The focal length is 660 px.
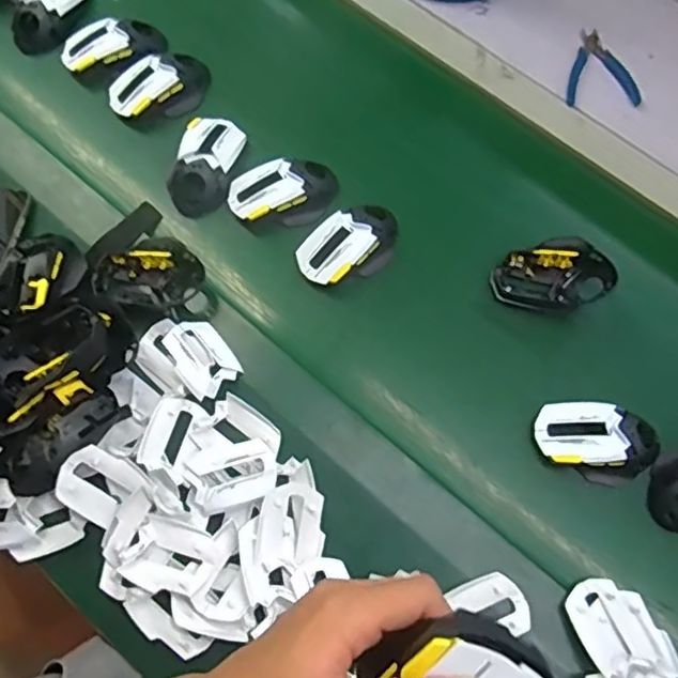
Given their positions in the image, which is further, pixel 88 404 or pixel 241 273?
pixel 241 273

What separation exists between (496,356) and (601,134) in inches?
12.02

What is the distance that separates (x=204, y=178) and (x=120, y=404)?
257 millimetres

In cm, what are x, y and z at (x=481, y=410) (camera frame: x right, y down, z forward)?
(14.2, 7.1, 65.3)

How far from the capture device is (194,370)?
63.4 cm

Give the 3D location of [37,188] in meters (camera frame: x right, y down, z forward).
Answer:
(-0.331, -0.165, 0.723)

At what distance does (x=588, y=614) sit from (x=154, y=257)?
20.81 inches

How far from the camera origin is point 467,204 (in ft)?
2.605

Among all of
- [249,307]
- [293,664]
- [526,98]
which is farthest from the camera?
[526,98]

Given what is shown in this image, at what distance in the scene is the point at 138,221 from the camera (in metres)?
0.712

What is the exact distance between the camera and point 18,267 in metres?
0.642

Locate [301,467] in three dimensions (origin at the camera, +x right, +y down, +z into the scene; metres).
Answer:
(-0.035, 0.120, 0.610)

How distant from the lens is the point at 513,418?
64.4 centimetres

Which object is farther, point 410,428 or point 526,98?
point 526,98

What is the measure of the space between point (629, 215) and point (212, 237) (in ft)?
1.530

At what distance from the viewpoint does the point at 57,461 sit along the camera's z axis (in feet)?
1.906

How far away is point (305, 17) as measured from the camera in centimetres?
81.5

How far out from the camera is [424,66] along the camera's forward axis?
813mm

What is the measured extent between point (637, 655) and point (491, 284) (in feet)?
1.195

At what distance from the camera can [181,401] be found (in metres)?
0.635

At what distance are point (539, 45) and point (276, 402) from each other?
0.541 metres

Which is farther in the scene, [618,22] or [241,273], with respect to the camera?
[618,22]

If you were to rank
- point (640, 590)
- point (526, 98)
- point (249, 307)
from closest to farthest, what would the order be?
point (640, 590), point (249, 307), point (526, 98)
